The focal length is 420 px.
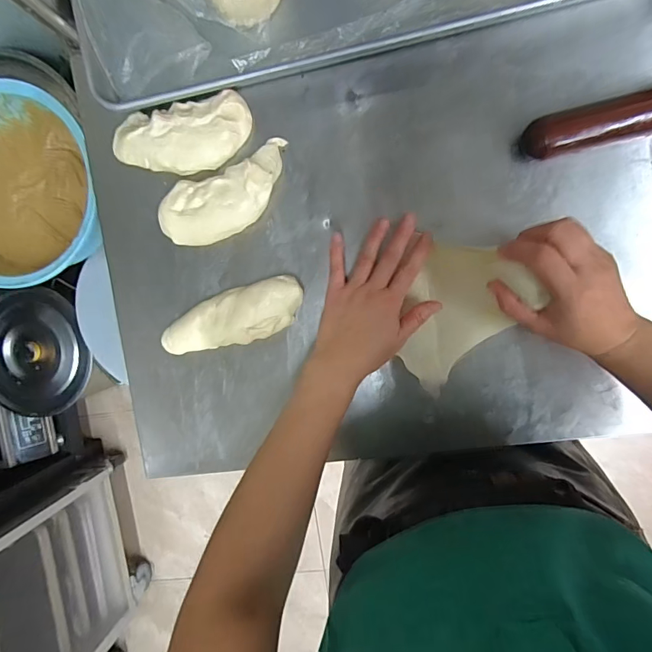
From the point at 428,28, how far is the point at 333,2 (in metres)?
0.10

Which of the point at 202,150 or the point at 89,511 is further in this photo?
the point at 89,511

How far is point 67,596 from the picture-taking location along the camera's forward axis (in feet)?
3.85

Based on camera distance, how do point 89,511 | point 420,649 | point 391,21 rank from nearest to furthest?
point 420,649, point 391,21, point 89,511

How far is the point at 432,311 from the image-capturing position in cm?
41.8

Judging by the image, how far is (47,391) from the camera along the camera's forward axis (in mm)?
1054

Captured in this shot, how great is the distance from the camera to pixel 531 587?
222 millimetres

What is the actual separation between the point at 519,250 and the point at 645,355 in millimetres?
131

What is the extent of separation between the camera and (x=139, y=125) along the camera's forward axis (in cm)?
45.5

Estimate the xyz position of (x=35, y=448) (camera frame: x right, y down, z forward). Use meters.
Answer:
(-0.860, 0.361, 1.250)

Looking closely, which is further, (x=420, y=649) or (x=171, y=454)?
(x=171, y=454)

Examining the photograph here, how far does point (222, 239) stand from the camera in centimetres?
46.0

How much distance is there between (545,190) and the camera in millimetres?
427

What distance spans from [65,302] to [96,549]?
0.78 meters

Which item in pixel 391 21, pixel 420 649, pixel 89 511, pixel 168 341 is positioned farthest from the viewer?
pixel 89 511

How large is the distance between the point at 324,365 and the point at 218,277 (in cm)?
17.6

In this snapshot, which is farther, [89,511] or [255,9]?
[89,511]

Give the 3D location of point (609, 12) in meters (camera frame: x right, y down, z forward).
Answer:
(0.271, -0.299, 0.403)

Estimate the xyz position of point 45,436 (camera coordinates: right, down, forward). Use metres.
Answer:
(-0.843, 0.334, 1.271)

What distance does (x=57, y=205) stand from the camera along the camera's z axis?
2.868 feet

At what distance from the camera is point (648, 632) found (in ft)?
0.62

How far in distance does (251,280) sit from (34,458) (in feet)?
3.92

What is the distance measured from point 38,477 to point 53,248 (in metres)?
0.76
